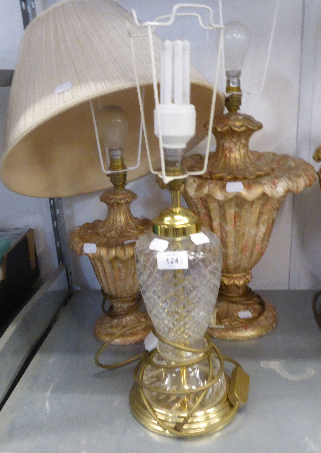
[INFO] the cut glass table lamp at pixel x=180, y=289 distance from lens (inches): 27.0
[INFO] the brass domed lamp cap distance from lens (inches): 25.3
[INFO] the second lamp harp at pixel x=168, y=81 distance from lens (inches): 23.3
[INFO] the glass lamp body at pixel x=180, y=316 distance from lens (inches): 27.3
[INFO] the gilt carved urn lamp at pixel x=241, y=201 distance from lens (inches): 30.1
[INFO] point x=119, y=21 distance from lens (inches): 26.0
[INFO] point x=278, y=278 depth estimate (inches): 42.0
[INFO] camera-to-point x=72, y=60 distance (inches): 24.4
